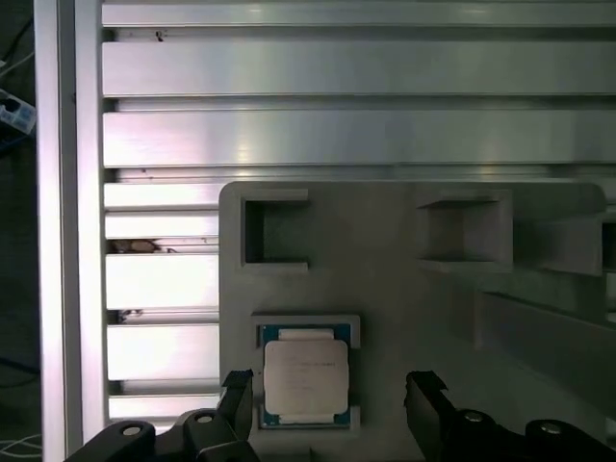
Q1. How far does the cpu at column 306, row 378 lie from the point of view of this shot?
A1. It's roughly 7.6 inches from the lens.

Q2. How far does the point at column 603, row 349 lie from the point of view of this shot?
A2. It's roughly 4.9 inches from the lens.

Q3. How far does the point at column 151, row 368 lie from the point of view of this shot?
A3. It's roughly 8.4 inches from the lens.

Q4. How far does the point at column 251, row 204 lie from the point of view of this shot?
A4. It's roughly 7.1 inches from the lens.

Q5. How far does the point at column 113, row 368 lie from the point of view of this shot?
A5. It's roughly 8.3 inches from the lens.

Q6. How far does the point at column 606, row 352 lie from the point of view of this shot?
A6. It's roughly 4.8 inches from the lens.

